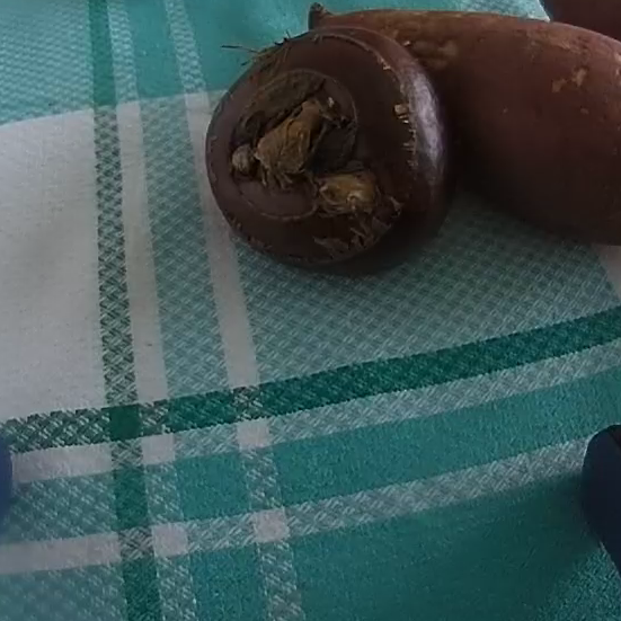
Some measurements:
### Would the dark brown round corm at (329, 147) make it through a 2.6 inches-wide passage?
yes

